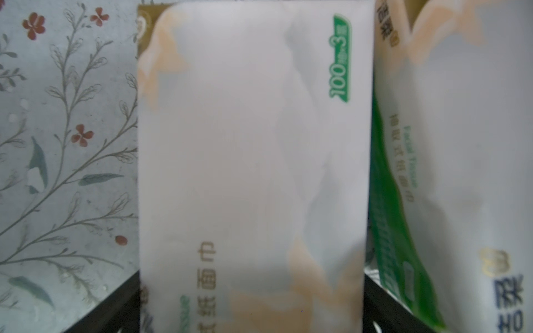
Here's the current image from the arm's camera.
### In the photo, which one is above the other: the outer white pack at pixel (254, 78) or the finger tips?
the outer white pack at pixel (254, 78)

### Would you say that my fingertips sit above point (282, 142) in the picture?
nope

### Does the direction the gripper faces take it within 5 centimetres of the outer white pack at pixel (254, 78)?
nope

